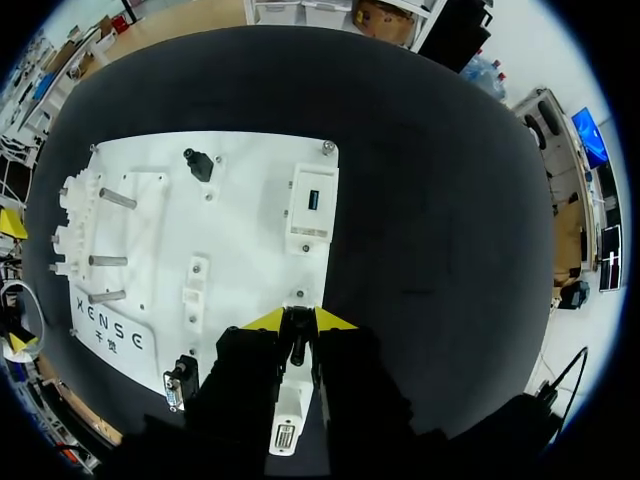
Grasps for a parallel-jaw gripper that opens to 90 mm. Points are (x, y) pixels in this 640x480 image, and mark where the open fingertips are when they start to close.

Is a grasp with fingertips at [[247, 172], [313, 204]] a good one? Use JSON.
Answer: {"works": false, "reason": "finger_hits_object"}

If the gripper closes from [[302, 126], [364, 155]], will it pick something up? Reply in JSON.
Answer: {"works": false, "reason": "misses"}

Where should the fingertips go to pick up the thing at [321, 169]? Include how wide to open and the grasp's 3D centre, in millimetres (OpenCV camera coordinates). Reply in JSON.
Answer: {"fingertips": [[273, 204], [348, 214]], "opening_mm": 51, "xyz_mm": [2, -17, 141]}

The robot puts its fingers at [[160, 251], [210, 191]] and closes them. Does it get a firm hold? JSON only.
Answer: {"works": false, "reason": "finger_hits_object"}

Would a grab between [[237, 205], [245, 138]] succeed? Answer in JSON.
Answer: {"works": false, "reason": "misses"}

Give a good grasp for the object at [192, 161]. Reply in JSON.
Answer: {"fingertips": [[188, 174], [226, 173]]}

